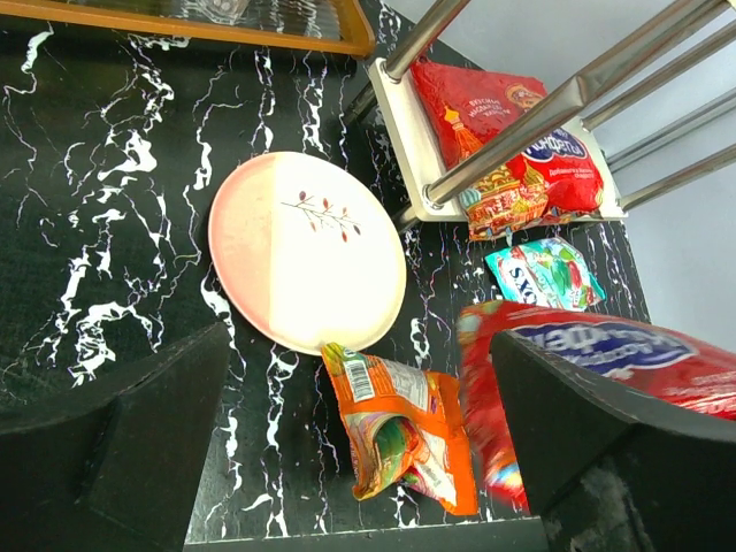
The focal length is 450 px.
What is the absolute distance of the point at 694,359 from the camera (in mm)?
251

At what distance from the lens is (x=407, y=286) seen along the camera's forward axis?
0.498m

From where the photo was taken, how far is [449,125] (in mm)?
484

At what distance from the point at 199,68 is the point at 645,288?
87.7 centimetres

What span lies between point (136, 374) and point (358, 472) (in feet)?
0.902

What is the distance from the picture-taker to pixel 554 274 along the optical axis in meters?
0.614

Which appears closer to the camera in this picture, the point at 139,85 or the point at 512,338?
the point at 512,338

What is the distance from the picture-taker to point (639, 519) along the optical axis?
0.239 ft

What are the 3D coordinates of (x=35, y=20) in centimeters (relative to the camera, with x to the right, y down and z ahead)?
(-27.2, -21.2, 36.2)

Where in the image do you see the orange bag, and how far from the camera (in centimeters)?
(403,426), 35.1 centimeters

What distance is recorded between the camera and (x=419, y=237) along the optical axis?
53.7cm

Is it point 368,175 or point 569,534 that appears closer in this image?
point 569,534

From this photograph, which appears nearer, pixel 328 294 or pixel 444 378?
pixel 328 294

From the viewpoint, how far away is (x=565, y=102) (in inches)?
13.60

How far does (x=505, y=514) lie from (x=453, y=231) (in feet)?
1.081

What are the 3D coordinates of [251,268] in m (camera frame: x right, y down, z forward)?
(-0.102, -0.010, 0.386)

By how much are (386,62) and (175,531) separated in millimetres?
498

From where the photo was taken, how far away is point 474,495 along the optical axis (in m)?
0.404
